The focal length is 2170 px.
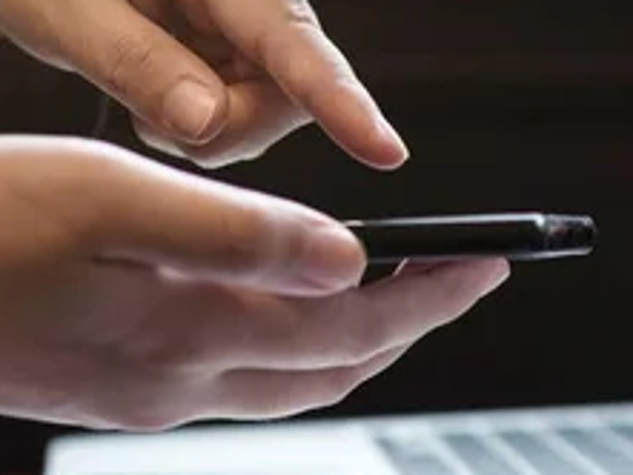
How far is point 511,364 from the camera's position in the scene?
1199mm

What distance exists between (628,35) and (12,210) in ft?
2.28

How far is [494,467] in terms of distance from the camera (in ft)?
2.80

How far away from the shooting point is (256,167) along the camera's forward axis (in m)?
1.19

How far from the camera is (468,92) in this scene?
1.17 m

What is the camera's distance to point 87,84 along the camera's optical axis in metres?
0.89

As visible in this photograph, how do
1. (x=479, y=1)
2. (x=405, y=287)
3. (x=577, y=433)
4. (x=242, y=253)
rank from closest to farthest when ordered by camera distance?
(x=242, y=253)
(x=405, y=287)
(x=577, y=433)
(x=479, y=1)

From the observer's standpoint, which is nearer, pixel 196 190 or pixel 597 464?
pixel 196 190

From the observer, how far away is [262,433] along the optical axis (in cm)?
97

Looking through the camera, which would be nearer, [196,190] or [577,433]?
[196,190]

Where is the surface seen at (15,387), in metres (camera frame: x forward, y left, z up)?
(0.56, 0.08, -0.04)

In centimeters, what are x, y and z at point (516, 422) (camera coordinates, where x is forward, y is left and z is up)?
(99, -9, -8)

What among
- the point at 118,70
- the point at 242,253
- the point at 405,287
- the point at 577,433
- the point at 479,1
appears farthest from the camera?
the point at 479,1

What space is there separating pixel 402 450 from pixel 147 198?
0.44 meters

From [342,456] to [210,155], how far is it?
192 mm

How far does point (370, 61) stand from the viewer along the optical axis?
1.17 meters

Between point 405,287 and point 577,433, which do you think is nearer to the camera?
point 405,287

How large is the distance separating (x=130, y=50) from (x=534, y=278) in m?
0.50

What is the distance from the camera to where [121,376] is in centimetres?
56

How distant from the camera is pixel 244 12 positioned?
705 millimetres

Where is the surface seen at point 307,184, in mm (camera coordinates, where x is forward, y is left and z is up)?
(1193, 5, 29)

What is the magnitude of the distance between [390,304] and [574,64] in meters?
0.60

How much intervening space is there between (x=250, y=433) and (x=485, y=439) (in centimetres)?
11
